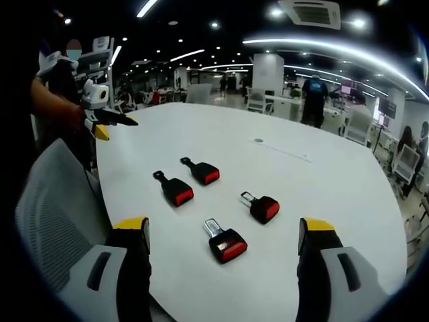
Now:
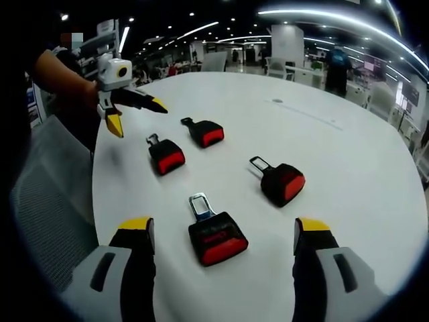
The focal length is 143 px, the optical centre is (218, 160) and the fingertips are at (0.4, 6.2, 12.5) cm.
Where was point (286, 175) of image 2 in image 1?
[267, 203]
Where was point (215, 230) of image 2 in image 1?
[226, 239]
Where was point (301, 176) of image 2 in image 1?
[277, 203]
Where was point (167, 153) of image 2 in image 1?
[180, 190]
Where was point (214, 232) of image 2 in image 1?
[226, 241]
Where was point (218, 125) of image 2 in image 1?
[214, 167]
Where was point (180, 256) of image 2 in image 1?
[203, 260]
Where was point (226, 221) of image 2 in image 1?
[233, 233]
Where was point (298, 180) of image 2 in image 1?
[275, 206]
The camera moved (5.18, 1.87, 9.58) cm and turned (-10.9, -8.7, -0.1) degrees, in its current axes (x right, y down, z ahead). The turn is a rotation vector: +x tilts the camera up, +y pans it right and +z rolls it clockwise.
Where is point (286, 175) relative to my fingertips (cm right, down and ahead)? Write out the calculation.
Match in image 1: (267, 203)
Lens distortion: small
Corrected for the turn = (267, 203) rotated by (10.9, 8.7, 0.1) degrees = (290, 176)
Parallax in x = 290 − 286 = 4 px, too small to triangulate
Depth ≈ 17.6 cm
Right of the camera ≈ 9.2 cm
Down from the camera ≈ 2.0 cm
Offset = (right, down, depth) − fingertips = (9.2, 2.0, 17.6) − (0.4, 6.2, 12.5) = (8.8, -4.2, 5.1) cm
Between the fingers? no
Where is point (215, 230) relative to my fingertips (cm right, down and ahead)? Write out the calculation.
Match in image 1: (226, 239)
Lens distortion: too large to triangulate
Depth ≈ 13.1 cm
Right of the camera ≈ -0.3 cm
Down from the camera ≈ 7.0 cm
Offset = (right, down, depth) − fingertips = (-0.3, 7.0, 13.1) − (0.4, 6.2, 12.5) = (-0.7, 0.8, 0.6) cm
Between the fingers? maybe
